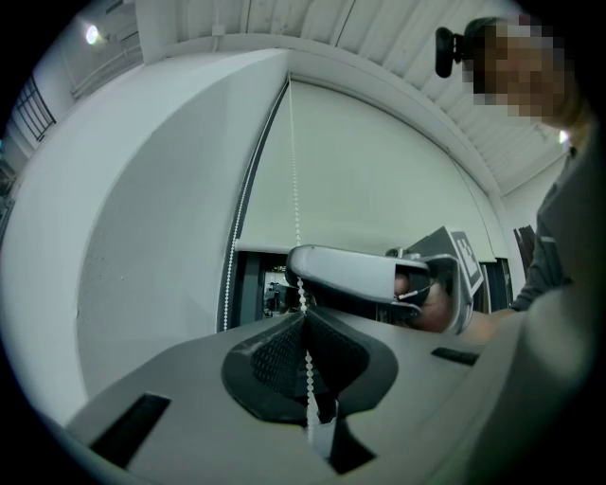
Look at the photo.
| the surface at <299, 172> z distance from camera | 32.4 cm |
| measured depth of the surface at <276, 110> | 41.9 cm |
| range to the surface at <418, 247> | 12.3 cm |
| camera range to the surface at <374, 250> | 29.3 cm |
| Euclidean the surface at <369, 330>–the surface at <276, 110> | 66.1 cm |
